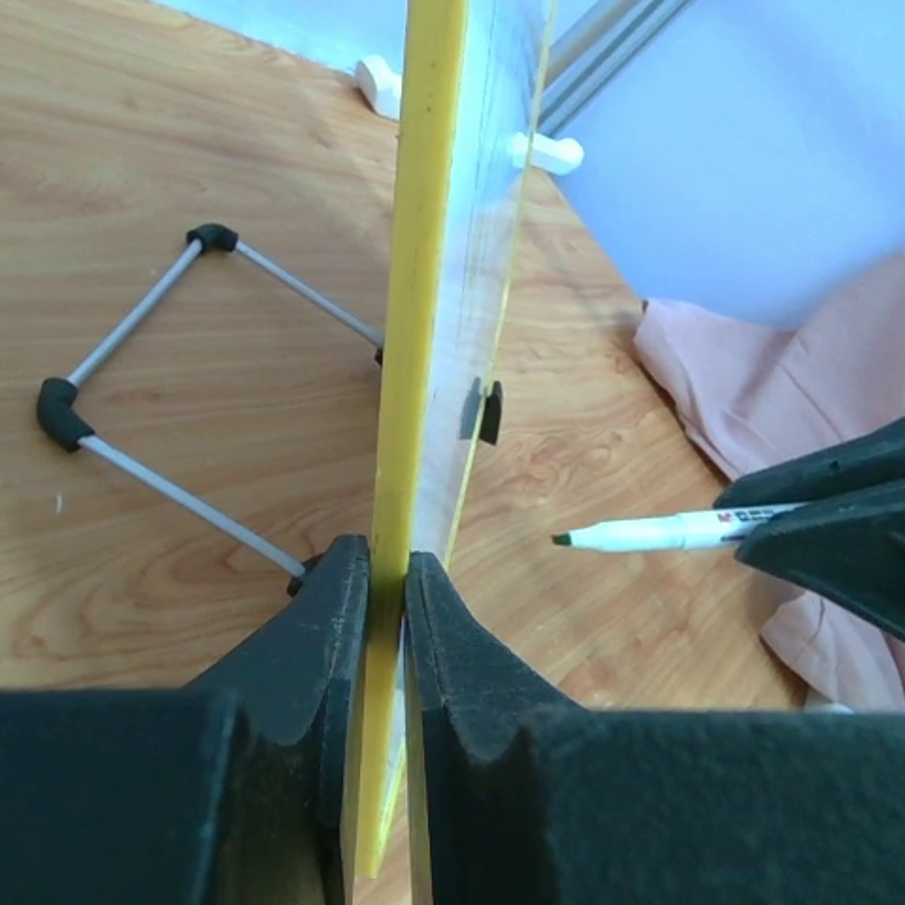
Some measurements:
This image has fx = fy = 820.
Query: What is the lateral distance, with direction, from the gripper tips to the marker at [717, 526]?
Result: right: 8.4 centimeters
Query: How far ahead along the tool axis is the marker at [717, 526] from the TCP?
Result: 4.1 centimeters
